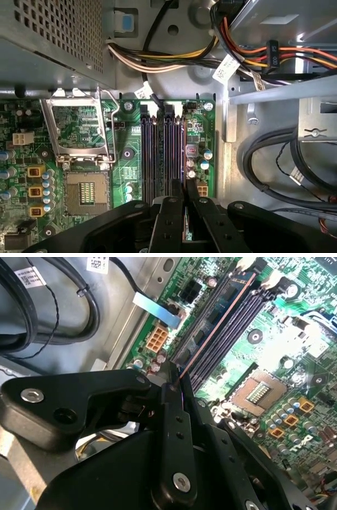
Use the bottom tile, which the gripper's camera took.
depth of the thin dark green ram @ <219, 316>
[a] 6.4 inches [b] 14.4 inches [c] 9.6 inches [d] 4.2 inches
a
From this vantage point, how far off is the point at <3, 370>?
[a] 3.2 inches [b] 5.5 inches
b
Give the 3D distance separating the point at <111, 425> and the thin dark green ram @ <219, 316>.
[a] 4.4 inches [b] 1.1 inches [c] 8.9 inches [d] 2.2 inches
a
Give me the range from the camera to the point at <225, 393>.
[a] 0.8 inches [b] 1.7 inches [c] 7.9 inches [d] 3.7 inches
c
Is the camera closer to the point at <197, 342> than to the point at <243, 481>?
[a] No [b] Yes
a
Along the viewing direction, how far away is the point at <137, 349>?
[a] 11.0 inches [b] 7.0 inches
b
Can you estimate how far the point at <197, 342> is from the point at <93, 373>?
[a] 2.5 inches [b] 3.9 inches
b
